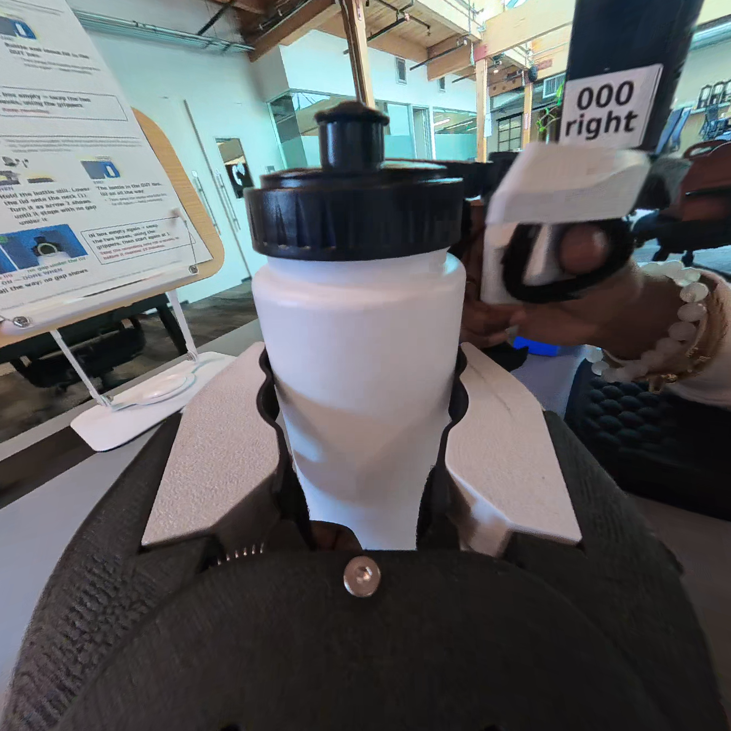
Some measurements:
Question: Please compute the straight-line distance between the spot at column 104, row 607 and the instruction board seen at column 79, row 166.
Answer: Approx. 52 centimetres

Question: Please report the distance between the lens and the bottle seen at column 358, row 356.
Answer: Approx. 8 centimetres

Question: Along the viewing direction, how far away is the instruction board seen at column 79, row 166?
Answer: Approx. 37 centimetres

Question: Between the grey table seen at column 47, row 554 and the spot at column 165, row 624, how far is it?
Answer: Approx. 34 centimetres

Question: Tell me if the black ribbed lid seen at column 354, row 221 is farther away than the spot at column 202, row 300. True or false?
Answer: False

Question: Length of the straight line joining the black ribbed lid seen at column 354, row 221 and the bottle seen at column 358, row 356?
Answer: Approx. 3 centimetres

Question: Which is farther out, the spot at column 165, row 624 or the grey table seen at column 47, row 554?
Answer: The grey table seen at column 47, row 554

